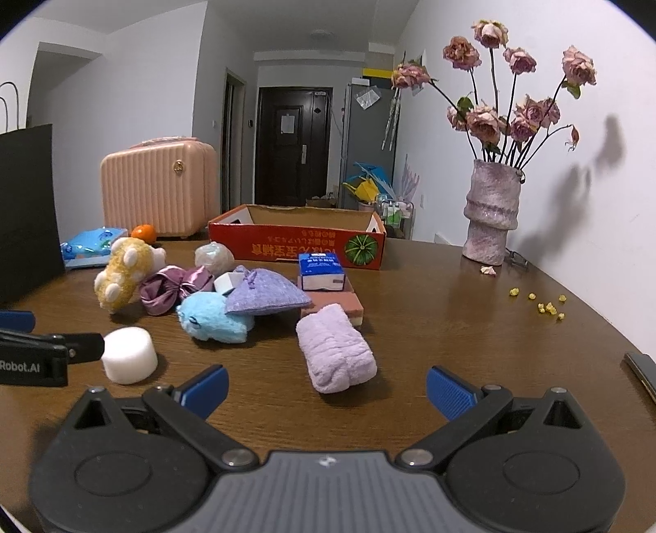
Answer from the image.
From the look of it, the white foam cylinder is 0.233 metres from the camera.
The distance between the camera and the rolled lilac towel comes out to 0.243 metres.
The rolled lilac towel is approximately 0.051 metres in width.
